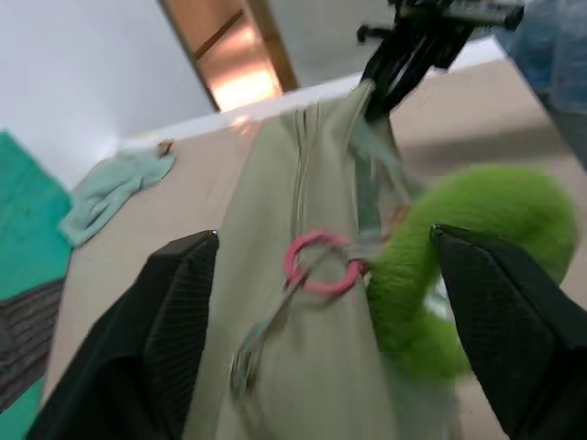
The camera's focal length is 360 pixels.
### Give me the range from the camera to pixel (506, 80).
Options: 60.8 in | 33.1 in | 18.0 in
18.0 in

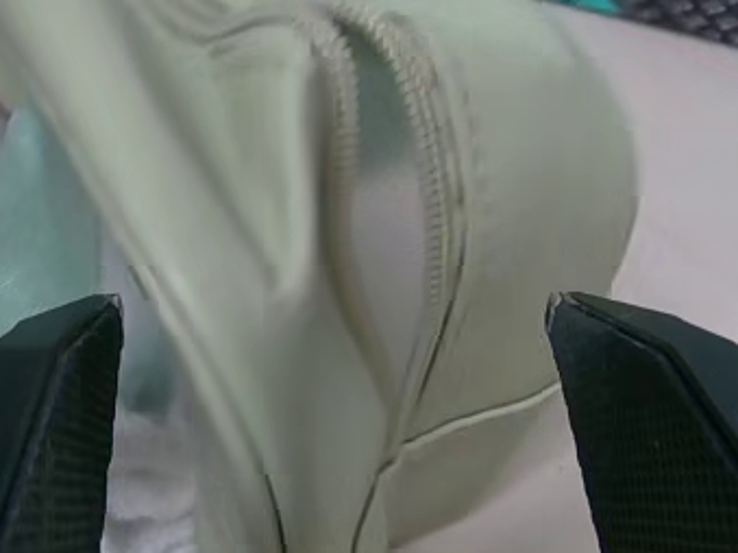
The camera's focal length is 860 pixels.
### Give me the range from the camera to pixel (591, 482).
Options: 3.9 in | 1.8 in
3.9 in

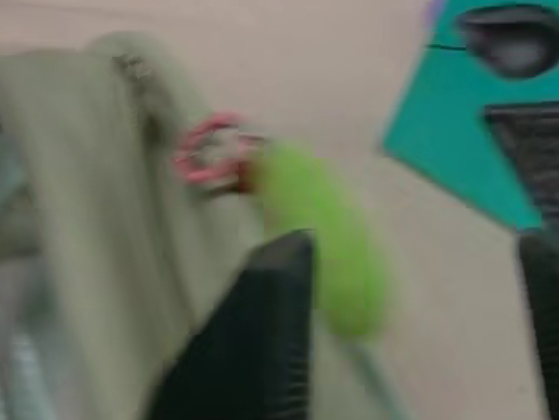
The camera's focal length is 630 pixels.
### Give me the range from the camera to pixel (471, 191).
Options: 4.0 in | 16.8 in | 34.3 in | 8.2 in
16.8 in

